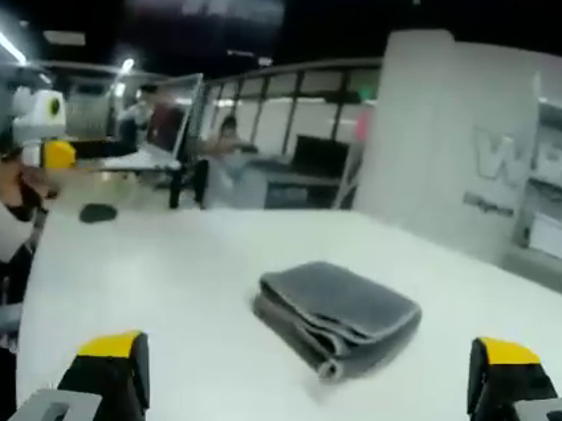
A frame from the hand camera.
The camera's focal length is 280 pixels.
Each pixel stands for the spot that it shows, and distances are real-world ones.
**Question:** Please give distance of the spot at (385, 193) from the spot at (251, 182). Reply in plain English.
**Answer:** Best guess: 1.40 metres.

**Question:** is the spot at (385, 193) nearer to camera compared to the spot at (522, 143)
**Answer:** No

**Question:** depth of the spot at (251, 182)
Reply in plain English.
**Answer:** The camera is 2.48 metres from the spot at (251, 182).

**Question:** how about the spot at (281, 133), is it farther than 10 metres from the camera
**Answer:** No

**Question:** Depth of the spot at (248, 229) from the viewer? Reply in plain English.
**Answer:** Depth: 0.73 metres.

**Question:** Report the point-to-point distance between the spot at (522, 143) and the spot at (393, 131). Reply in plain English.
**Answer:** Around 1.38 metres.

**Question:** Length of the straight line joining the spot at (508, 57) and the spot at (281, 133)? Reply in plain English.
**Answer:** The distance is about 3.81 metres.

